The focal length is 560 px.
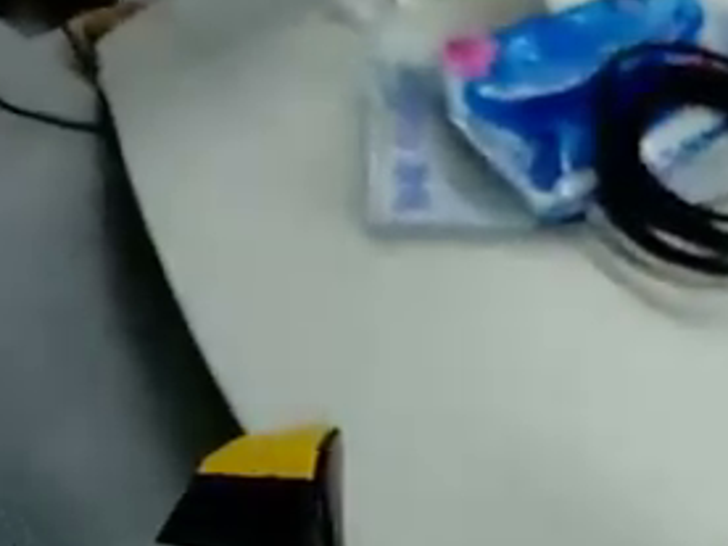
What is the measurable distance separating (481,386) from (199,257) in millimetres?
150

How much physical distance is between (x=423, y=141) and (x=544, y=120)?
5.5 cm

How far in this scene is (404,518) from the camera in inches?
6.93

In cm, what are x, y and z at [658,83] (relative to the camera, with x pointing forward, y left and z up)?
(19.9, -12.0, 7.8)

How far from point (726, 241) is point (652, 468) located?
8.5 centimetres

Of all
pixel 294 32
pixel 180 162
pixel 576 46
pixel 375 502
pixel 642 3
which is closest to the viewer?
pixel 375 502

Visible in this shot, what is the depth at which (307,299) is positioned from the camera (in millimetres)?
235

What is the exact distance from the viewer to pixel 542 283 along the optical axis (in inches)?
8.03

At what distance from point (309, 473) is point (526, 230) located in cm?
15.3

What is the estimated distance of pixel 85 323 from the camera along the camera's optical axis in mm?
274

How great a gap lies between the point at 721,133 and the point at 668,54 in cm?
4.3

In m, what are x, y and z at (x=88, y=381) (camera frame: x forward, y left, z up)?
(0.257, 0.143, -0.058)

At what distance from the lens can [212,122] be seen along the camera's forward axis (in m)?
0.325

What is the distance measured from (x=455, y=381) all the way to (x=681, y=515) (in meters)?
0.091

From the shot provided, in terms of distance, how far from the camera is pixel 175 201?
0.969ft

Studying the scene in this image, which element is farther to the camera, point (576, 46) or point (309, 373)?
point (576, 46)

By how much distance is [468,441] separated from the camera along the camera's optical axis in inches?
7.19

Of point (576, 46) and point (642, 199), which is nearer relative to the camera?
point (642, 199)

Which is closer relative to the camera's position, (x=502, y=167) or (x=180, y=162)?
(x=502, y=167)

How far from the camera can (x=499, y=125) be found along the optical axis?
21.1 centimetres

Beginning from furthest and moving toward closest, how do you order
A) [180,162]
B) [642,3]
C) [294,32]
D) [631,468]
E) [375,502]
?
[294,32] > [180,162] > [642,3] > [375,502] > [631,468]

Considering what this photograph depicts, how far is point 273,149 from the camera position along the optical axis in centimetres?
29.3

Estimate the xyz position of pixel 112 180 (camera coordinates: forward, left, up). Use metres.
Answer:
(0.344, 0.171, 0.052)
